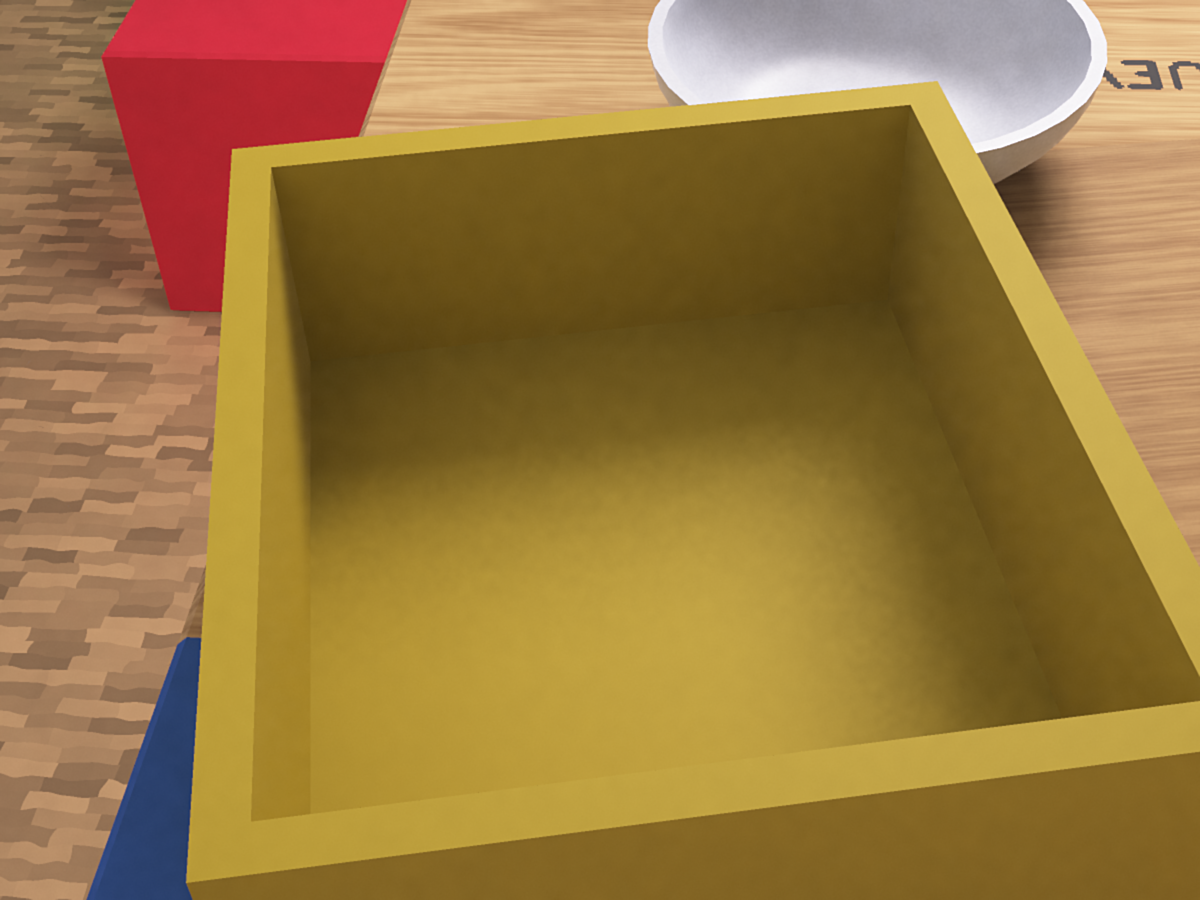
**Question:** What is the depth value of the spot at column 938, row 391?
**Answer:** 28.5 centimeters

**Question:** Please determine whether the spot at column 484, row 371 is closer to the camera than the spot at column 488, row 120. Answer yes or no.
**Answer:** Yes

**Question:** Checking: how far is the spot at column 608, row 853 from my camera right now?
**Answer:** 18.1 centimeters

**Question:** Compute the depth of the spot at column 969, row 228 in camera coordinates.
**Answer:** 25.7 centimeters

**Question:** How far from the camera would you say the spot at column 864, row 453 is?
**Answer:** 28.2 centimeters

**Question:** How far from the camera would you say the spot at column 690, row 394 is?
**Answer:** 29.4 centimeters

